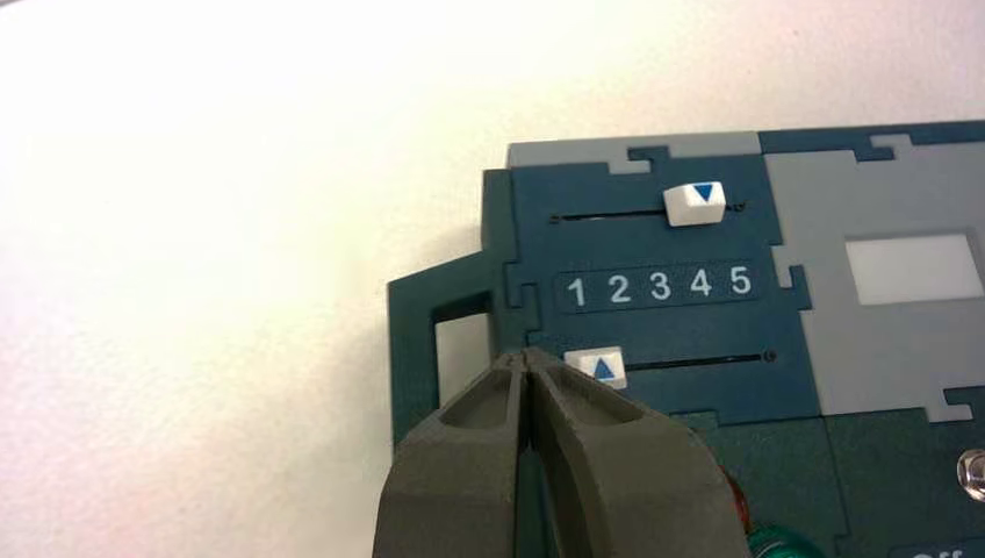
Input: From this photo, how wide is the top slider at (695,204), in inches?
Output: approx. 0.8in
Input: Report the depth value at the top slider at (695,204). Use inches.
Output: approx. 6.8in
